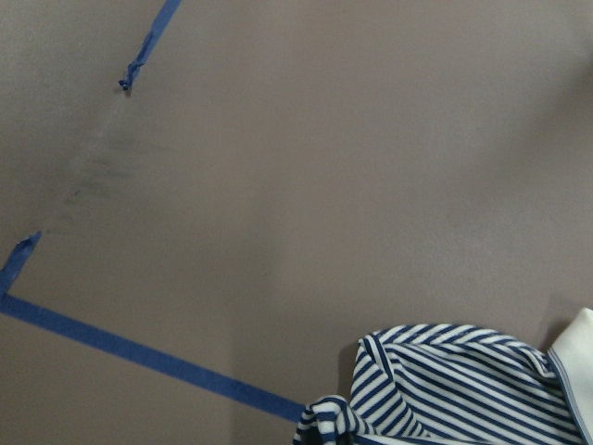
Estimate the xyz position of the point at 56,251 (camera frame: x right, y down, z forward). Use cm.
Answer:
(-13.9, 1.5, 24.9)

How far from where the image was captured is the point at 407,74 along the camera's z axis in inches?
12.98

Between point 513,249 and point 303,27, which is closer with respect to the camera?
point 513,249

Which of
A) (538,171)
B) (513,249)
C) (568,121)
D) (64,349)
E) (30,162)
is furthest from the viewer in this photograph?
(568,121)

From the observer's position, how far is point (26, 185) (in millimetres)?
259

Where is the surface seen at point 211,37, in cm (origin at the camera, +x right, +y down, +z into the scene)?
(-6.2, -13.7, 31.4)

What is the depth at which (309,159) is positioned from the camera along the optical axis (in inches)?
11.54

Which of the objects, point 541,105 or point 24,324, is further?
point 541,105

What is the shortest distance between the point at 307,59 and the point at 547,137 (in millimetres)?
193

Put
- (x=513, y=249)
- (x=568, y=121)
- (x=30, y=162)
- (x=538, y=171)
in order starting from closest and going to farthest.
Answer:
(x=30, y=162), (x=513, y=249), (x=538, y=171), (x=568, y=121)

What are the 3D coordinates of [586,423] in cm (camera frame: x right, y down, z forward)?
(17.5, 12.0, 25.8)

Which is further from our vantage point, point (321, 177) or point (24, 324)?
point (321, 177)

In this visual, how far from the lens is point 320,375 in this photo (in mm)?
248

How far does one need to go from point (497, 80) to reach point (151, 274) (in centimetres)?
29.7

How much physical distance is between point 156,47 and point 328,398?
25.8 cm

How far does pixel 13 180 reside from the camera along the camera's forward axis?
10.19 inches

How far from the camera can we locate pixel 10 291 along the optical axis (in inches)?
9.38

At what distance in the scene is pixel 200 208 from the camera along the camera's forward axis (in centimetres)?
27.0

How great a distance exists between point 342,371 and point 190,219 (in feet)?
0.423

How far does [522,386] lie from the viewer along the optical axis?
0.256 metres

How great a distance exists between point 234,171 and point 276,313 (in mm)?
95

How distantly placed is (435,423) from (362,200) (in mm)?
141

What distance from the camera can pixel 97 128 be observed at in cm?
27.7
